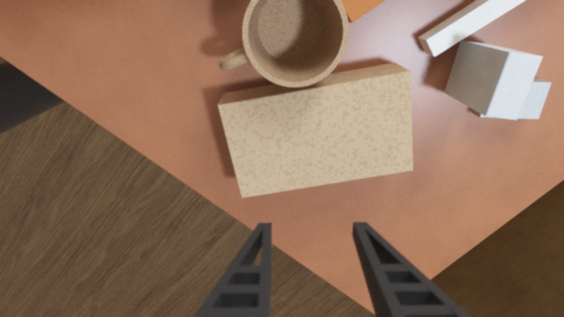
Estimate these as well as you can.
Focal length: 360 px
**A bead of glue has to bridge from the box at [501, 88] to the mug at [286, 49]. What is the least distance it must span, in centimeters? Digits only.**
12.9

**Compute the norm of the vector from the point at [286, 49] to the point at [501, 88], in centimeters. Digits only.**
19.6

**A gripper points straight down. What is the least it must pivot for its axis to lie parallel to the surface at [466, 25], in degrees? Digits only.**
90

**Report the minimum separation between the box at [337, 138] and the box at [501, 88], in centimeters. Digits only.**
5.1

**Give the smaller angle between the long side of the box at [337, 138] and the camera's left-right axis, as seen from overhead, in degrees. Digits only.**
10

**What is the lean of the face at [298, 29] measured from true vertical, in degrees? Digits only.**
90

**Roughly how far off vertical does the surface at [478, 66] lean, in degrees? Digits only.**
0

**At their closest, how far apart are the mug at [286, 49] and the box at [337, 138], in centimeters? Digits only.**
1.0

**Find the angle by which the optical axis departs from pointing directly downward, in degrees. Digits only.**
25

